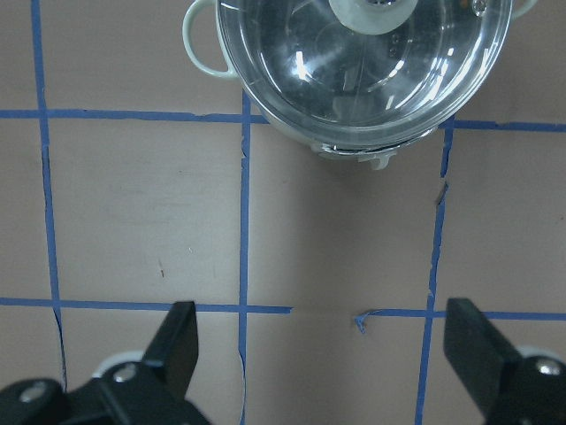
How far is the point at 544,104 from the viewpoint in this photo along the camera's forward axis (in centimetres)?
48.5

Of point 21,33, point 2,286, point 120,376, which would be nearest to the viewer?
point 120,376

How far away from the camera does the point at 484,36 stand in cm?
34.9

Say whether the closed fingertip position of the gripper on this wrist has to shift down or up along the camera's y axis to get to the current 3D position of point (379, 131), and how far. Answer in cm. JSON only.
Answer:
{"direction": "up", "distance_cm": 10.8}

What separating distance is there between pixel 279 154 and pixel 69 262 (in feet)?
0.98

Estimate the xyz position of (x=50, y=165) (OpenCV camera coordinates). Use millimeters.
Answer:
(-289, -55, 499)

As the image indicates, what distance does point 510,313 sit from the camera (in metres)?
0.53

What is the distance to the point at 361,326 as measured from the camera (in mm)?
537

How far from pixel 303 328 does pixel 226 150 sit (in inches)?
9.73

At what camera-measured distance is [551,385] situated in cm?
9.3

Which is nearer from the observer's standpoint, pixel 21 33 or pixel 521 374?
pixel 521 374

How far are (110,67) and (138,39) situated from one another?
4.6 cm

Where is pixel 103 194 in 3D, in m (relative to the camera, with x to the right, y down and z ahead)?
(-0.228, -0.020, 0.506)

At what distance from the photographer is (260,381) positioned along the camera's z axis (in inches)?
21.73

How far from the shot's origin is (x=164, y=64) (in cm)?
47.8

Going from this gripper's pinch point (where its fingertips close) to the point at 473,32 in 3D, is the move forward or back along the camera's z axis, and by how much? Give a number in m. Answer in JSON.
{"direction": "forward", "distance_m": 0.198}

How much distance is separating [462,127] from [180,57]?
339 millimetres

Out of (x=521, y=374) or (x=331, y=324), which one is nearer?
(x=521, y=374)

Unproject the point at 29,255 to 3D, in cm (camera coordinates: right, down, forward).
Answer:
(-32.9, 5.6, 52.0)

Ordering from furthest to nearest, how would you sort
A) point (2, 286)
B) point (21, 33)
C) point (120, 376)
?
point (2, 286) > point (21, 33) > point (120, 376)

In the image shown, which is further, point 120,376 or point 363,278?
point 363,278

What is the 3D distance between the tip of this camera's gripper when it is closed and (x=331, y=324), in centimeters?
39.5

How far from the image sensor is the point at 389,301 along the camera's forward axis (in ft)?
1.74

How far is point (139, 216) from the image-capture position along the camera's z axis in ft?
1.68

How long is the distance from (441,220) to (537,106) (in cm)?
17.2

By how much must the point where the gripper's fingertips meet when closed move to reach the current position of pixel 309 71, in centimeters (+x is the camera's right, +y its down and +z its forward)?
(1.0, -18.7, 28.1)

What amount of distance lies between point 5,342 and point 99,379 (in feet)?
1.87
